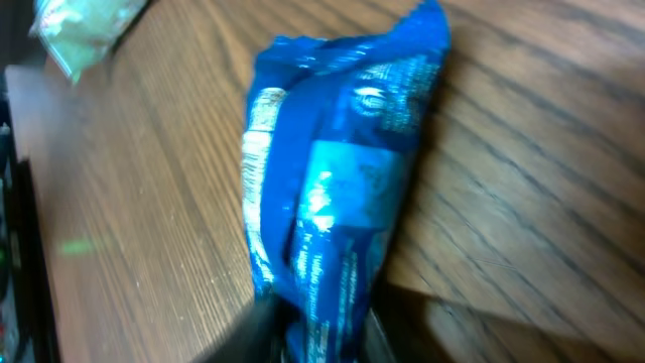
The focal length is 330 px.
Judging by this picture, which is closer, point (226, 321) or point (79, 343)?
point (226, 321)

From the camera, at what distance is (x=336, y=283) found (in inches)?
2.66

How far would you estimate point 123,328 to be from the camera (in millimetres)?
218

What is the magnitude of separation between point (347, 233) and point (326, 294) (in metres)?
0.014

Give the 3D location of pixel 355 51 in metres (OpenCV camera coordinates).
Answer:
(0.009, -0.031, 0.078)

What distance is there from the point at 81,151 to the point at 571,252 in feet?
1.124

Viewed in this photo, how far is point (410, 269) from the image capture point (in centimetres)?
8.8

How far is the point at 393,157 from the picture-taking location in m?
0.067

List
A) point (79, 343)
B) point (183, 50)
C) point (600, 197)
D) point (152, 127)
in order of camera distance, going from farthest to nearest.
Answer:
point (79, 343) > point (152, 127) > point (183, 50) > point (600, 197)

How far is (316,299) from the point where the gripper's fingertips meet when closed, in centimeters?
2.9

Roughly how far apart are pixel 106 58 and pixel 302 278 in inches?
10.38

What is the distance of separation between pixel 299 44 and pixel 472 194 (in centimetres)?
5.9

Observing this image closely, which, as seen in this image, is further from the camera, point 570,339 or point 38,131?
point 38,131

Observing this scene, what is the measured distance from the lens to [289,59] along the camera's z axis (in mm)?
86

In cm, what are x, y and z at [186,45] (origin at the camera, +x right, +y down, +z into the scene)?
(-6.8, -6.9, 16.8)

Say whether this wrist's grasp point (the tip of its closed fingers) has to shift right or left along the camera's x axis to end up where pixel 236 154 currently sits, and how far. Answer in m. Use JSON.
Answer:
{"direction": "left", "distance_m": 0.035}

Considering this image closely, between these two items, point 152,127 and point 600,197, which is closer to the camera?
point 600,197

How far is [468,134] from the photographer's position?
7.9 centimetres

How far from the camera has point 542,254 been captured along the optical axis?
0.227 feet

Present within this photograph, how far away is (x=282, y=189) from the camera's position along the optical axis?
0.072m

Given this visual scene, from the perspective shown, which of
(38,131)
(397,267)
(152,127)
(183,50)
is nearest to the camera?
(397,267)

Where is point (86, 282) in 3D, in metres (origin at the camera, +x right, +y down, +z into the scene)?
(-0.195, 0.086, 0.271)

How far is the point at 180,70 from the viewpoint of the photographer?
171 mm

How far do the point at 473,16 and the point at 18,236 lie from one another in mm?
484

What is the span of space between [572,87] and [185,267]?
0.168 m

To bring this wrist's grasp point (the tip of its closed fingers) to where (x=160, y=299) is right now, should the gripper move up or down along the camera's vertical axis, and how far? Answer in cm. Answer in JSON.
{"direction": "down", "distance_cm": 3.3}

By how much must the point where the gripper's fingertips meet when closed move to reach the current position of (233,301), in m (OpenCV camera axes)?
(-0.037, 0.017, 0.044)
